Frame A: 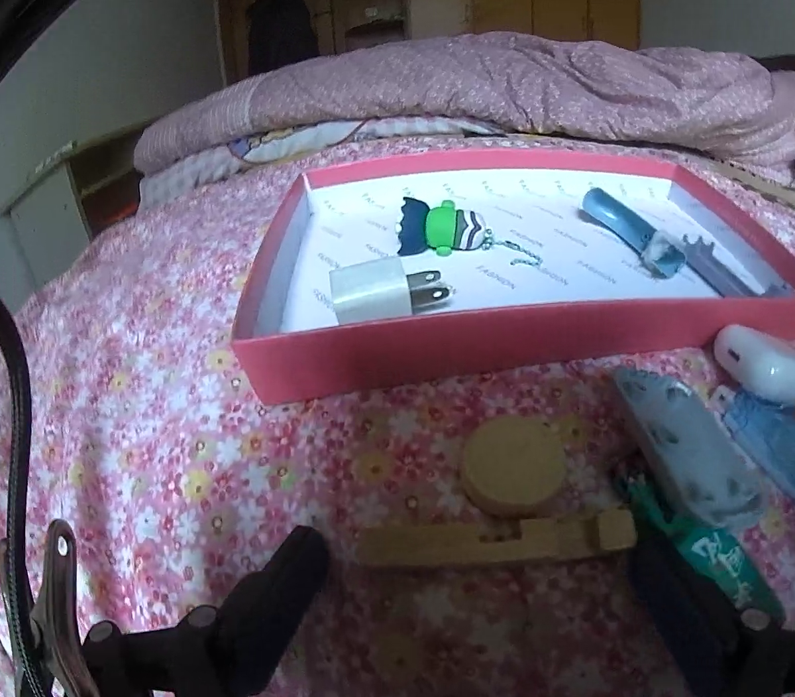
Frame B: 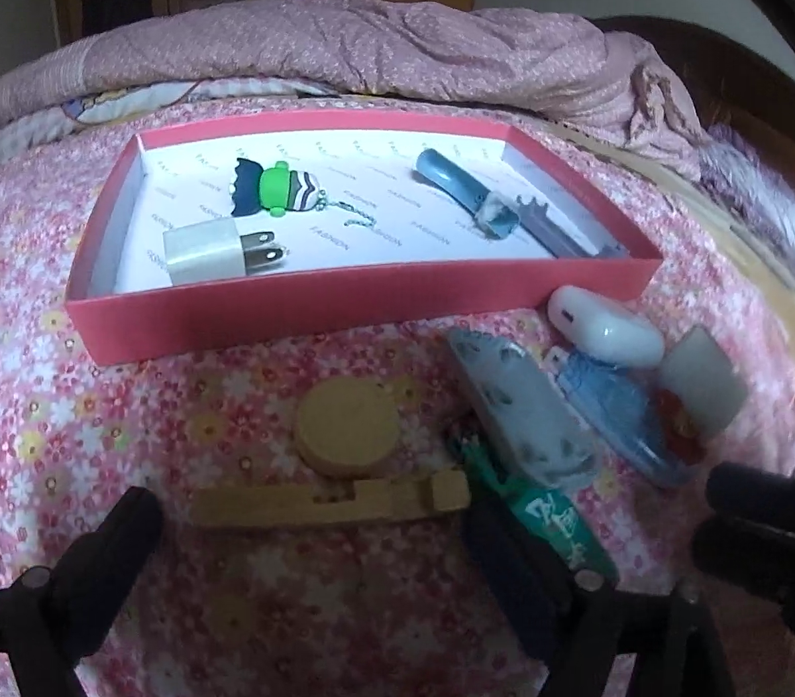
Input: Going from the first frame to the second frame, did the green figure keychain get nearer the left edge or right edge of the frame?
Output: Left edge
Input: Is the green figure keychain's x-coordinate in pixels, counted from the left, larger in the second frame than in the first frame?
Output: No
